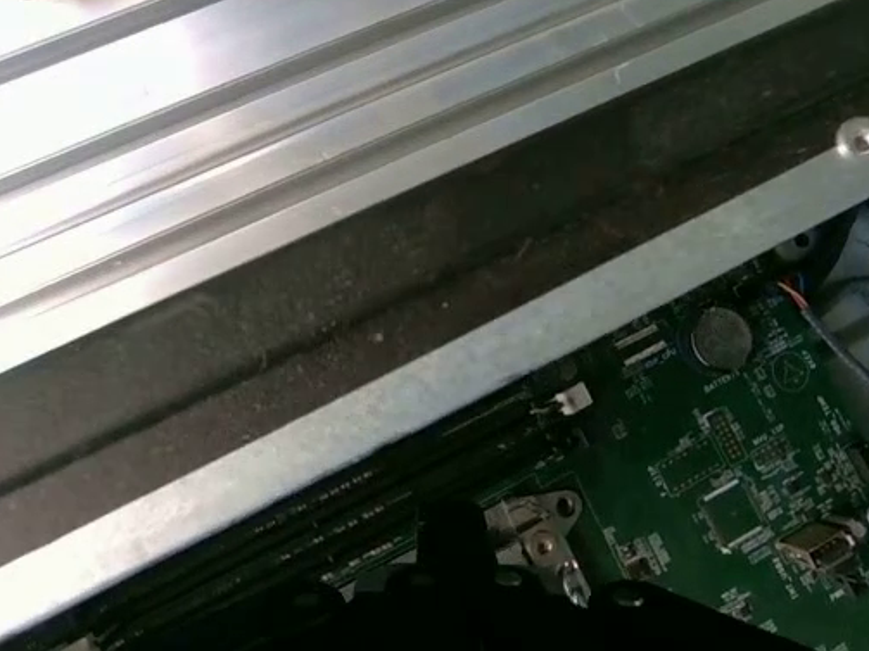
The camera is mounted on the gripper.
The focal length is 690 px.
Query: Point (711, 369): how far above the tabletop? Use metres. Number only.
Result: 0.03
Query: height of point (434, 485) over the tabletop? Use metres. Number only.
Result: 0.03
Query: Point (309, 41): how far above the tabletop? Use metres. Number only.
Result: 0.00
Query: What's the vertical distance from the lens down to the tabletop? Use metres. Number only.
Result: 0.23
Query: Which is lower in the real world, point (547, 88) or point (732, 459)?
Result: point (547, 88)
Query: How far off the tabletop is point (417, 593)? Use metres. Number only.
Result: 0.12
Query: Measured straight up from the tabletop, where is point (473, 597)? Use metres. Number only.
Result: 0.12
